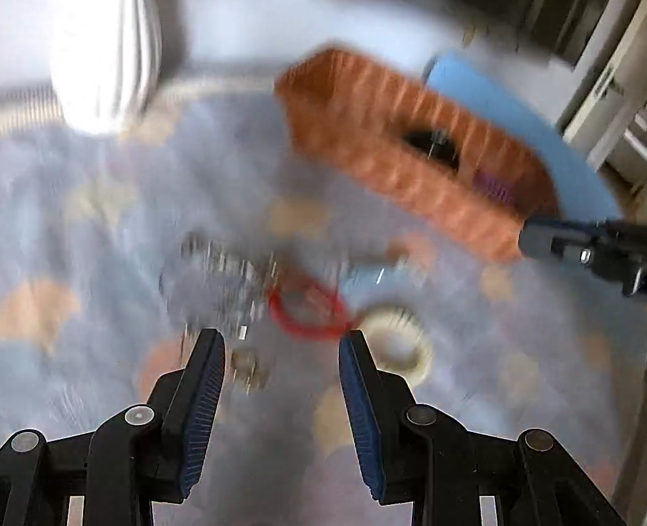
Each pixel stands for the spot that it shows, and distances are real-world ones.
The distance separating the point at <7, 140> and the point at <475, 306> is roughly 40.6 cm.
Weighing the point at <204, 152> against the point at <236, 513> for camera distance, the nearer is the point at <236, 513>.
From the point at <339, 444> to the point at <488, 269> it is 22.3 cm.
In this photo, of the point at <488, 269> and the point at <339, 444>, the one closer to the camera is the point at <339, 444>.
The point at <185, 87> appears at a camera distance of 34.2 cm.
